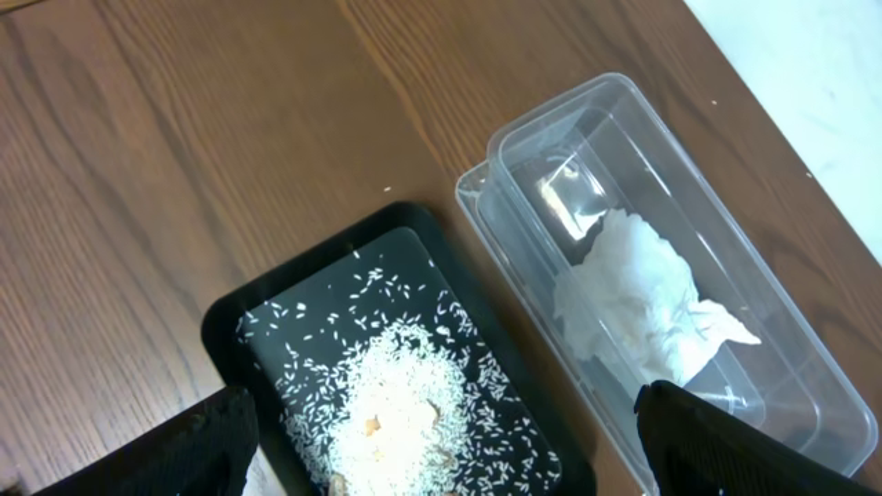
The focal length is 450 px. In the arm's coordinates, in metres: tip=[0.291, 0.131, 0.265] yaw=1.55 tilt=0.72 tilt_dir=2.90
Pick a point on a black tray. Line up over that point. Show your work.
Black tray: pixel (393, 241)
Going straight down, the gripper lands at: (375, 369)
Offset right in the image ~ 0.011 m
Offset up in the image ~ 0.107 m
Image right, in the arm's axes = (cos(yaw), sin(yaw)) = (cos(1.55), sin(1.55)) = (0.021, 1.000)
Image up, in the arm's axes = (-sin(yaw), cos(yaw)) = (-1.000, 0.021)
Move = offset right * image right + offset up * image up = 0.011 * (0.021, 1.000) + 0.107 * (-1.000, 0.021) = (-0.107, 0.013) m
Target = tip + move = (0.291, 0.131) + (-0.107, 0.013) = (0.184, 0.144) m
Length of the move = sqrt((-0.107)**2 + 0.013**2) = 0.108 m
Lined up before moving (within 0.02 m)? 0.108 >= 0.02, so no
